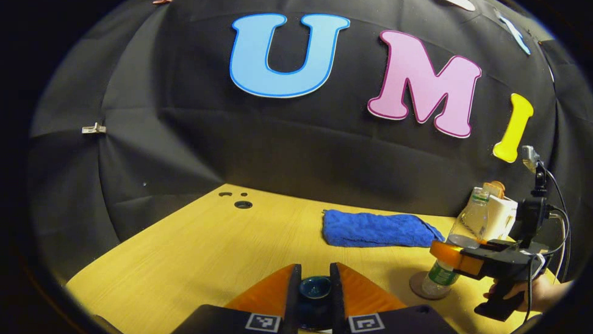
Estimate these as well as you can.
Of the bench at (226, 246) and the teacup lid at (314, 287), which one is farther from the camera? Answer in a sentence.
Seen from the camera, of the teacup lid at (314, 287) and the bench at (226, 246) the further one is the bench.
